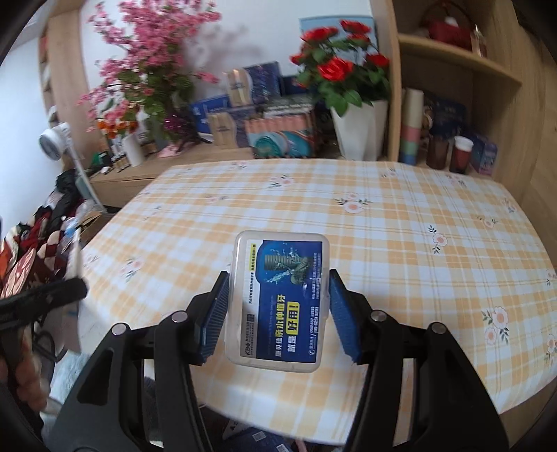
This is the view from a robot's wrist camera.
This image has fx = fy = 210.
Q: Work out whether pixel x=132, y=242 or pixel x=182, y=72 is the more distant one. Reply in plain English.
A: Pixel x=182, y=72 sits farther back.
Q: is pixel x=238, y=69 more distant from the lens than pixel x=253, y=180
(yes/no)
A: Yes
Q: is the camera less than 0.06 m away from pixel x=260, y=273
(yes/no)
A: No
Q: What's the depth to pixel x=281, y=151? In meters, please. Reply in plain English.
A: 0.617 m, roughly.
Q: How far from the camera would you say pixel x=137, y=67 is? In meters, please. Reply in plain English.
A: 0.648 m or so.
Q: Find the distance between pixel x=253, y=180 and pixel x=238, y=69. In meters, please. Reply in plain English.
A: It comes to 0.489 m.
Q: Pixel x=260, y=273 to pixel x=281, y=151, how far? In meters, please. Reply in plain English.
A: Around 0.562 m, point to point.
